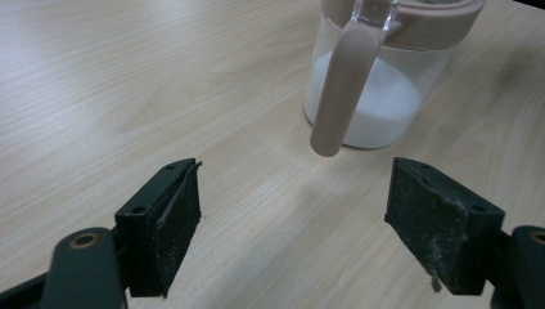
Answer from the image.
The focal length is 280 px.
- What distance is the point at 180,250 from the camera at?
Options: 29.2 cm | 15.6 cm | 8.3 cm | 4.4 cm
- 8.3 cm
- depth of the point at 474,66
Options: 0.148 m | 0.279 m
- 0.279 m
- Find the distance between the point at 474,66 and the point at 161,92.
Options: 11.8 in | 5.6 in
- 11.8 in
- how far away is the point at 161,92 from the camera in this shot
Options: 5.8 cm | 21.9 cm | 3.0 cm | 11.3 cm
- 21.9 cm
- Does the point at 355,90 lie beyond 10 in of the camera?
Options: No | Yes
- No
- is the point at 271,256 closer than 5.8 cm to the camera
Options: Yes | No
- No
